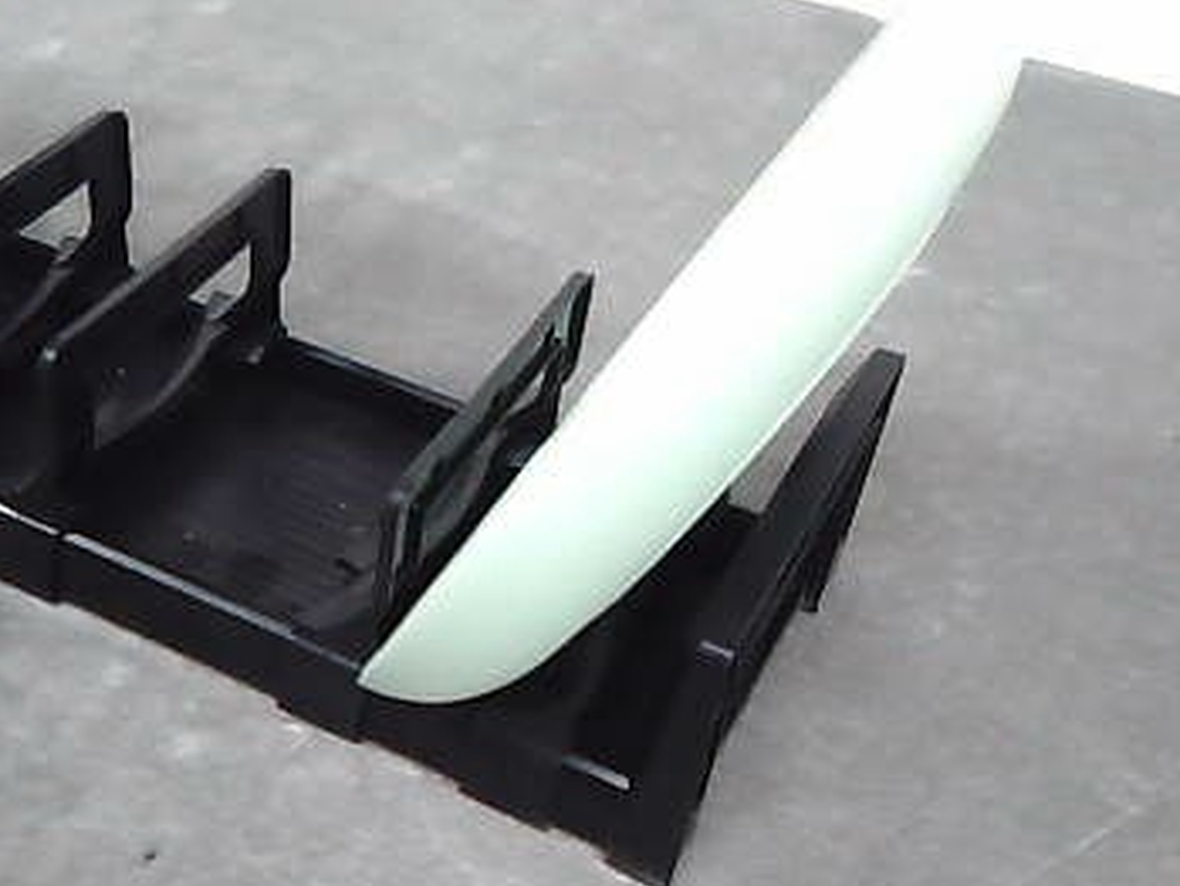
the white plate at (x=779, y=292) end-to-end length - 5.8 in
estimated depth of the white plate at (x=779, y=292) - 9.4 in
